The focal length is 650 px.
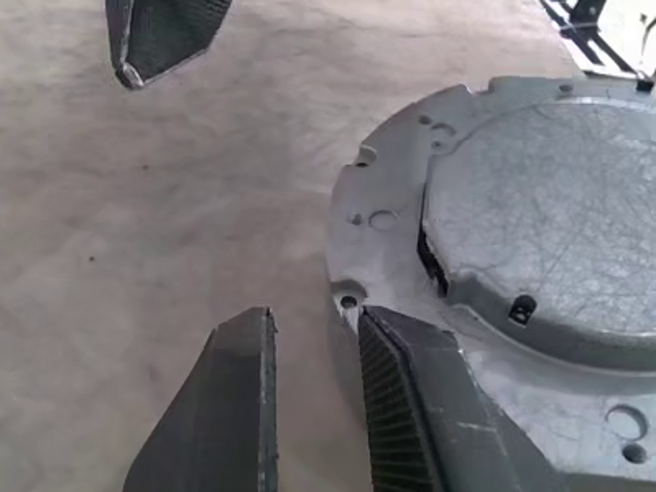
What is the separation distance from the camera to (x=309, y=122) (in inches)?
7.78

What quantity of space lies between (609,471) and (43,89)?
18.0 centimetres

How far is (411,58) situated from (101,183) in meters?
0.122

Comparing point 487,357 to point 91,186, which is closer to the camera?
point 487,357

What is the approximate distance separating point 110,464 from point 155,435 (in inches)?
1.81

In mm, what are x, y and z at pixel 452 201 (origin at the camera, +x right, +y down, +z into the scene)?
(21, -8, 117)

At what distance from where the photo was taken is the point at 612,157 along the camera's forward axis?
126mm

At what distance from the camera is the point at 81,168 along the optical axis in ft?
0.549

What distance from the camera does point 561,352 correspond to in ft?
0.337

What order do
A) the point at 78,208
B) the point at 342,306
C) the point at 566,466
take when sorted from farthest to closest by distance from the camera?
the point at 78,208 > the point at 342,306 > the point at 566,466

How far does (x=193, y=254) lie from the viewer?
5.90 inches

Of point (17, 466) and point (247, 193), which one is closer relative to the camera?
point (17, 466)

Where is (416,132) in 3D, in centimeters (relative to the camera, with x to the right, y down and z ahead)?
(1.9, -2.4, 14.3)

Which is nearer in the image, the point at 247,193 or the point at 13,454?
the point at 13,454

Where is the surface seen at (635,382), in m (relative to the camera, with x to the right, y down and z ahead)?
(0.045, 0.020, 0.101)

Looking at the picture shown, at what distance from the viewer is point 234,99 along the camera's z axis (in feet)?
0.663

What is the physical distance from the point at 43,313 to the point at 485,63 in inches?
6.88

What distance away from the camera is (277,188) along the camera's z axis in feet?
0.566

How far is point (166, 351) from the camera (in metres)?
0.127

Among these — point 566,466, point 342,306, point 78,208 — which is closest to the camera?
point 566,466

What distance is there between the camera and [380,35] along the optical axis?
24.5 centimetres

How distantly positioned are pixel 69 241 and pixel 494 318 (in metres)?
0.095

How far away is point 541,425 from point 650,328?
0.83 inches
